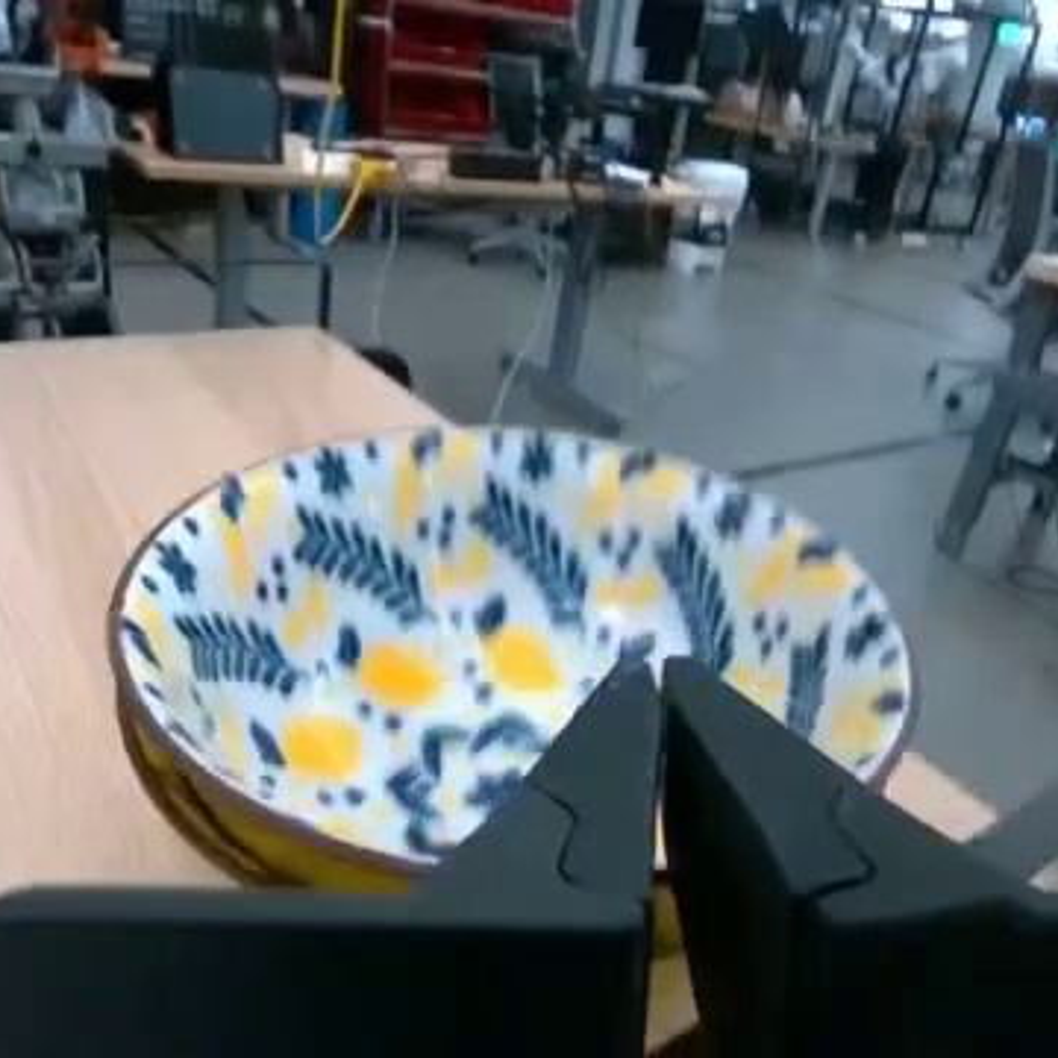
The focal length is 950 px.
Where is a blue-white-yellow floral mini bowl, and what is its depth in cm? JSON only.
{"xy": [383, 603], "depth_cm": 19.8}
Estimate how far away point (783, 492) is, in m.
2.797
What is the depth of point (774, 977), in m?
0.065
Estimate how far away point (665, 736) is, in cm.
8.7
